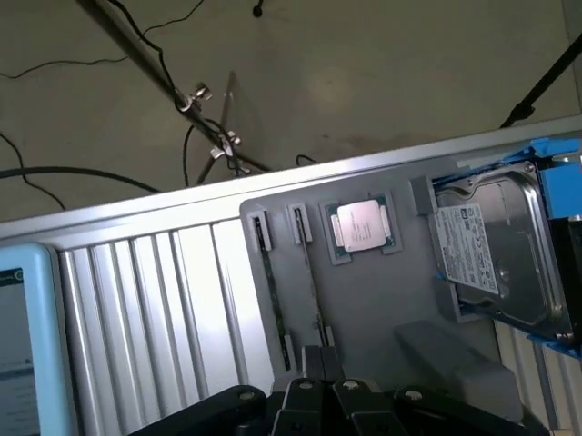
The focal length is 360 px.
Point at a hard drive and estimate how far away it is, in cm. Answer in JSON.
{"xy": [492, 236], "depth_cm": 22.6}
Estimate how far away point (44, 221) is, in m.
0.333
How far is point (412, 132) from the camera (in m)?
1.196
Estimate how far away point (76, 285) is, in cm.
33.2
